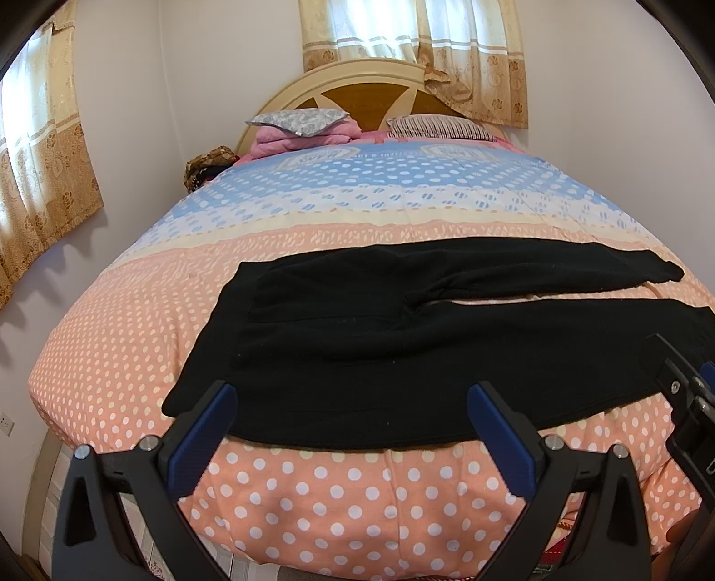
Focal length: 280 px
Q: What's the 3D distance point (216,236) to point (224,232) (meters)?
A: 0.022
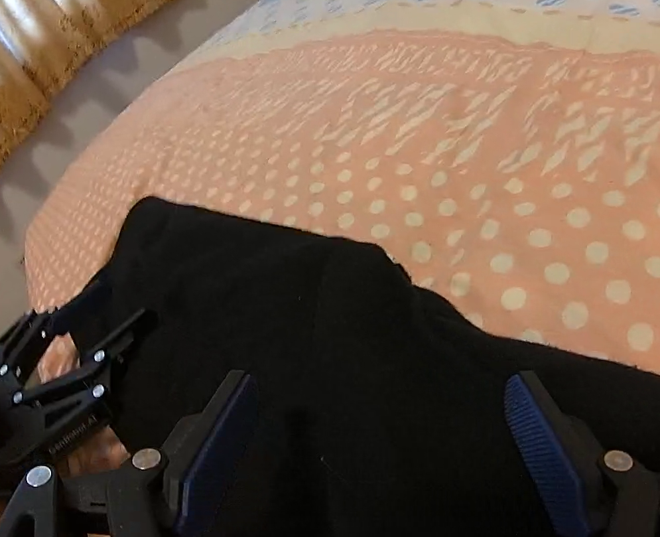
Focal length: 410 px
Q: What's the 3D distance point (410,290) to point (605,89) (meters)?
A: 0.167
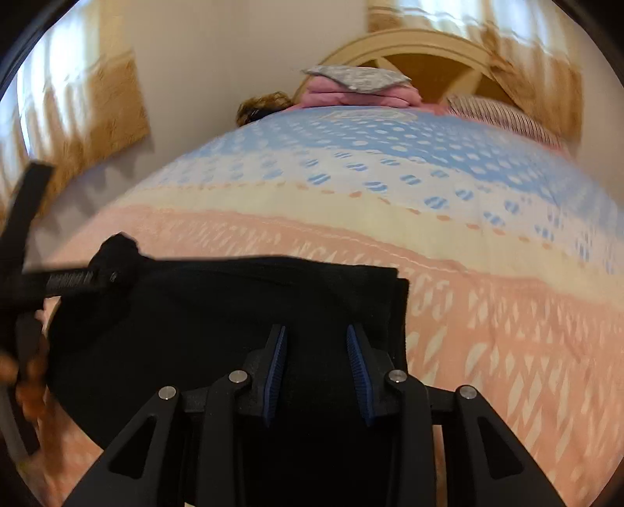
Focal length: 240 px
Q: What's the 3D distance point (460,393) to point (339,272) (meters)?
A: 0.089
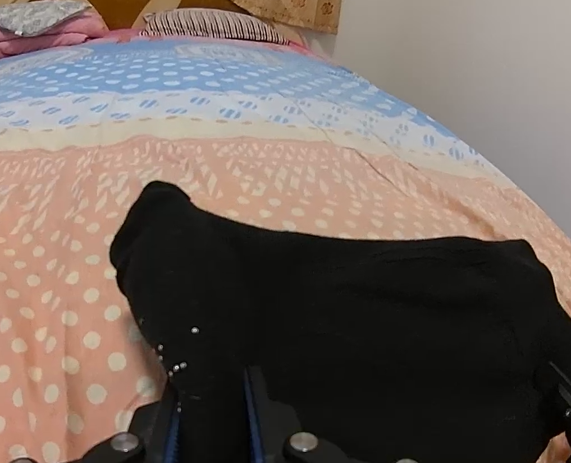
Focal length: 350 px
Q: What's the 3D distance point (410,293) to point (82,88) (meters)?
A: 0.623
